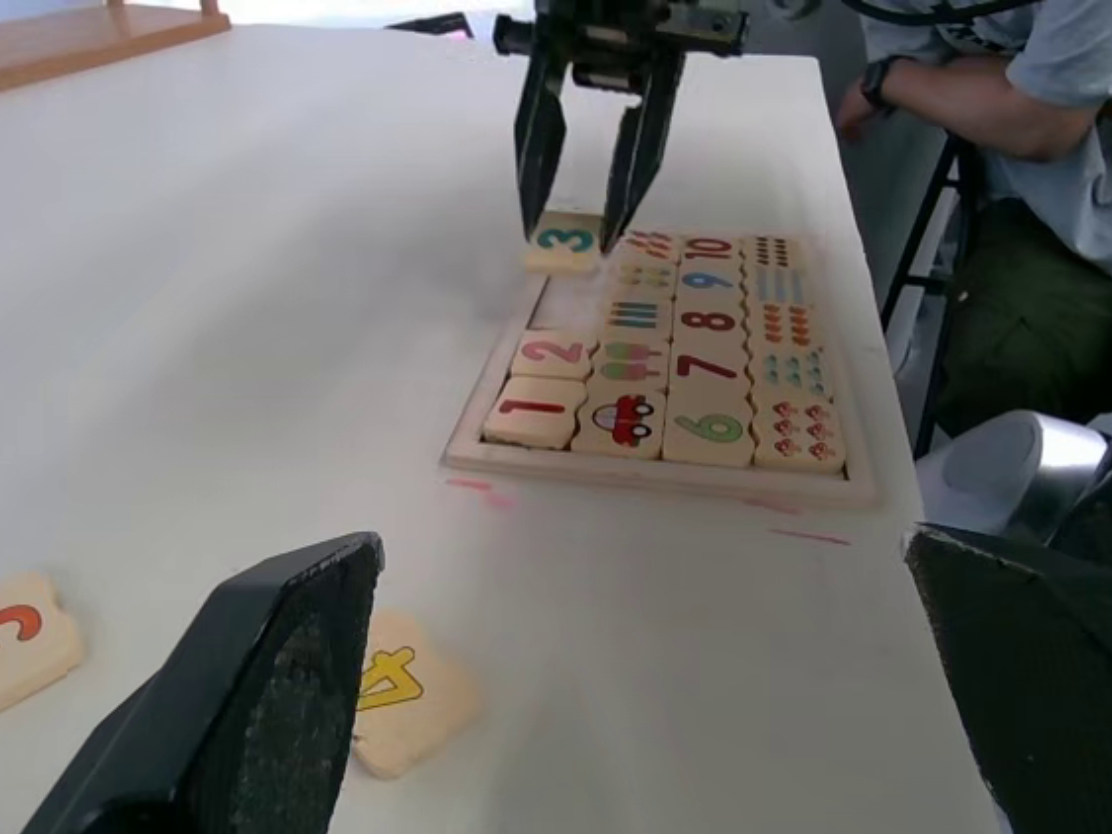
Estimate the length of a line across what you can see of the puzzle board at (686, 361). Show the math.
Real span ≈ 12.7 cm
Endpoints: (495, 348), (845, 373)
Span in pixels = √((845 − 495)² + (373 − 348)²) = 351 px
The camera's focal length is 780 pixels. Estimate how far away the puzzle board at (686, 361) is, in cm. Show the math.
Distance = focal length × real span ÷ span in pixels = 780 × 12.7 ÷ 351 = 28.2 cm
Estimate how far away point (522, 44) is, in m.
0.306
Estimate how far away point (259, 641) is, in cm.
6.7
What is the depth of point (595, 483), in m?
0.232
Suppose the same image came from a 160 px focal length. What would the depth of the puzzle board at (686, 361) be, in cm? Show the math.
Distance = focal length × real span ÷ span in pixels = 160 × 12.7 ÷ 351 = 5.8 cm
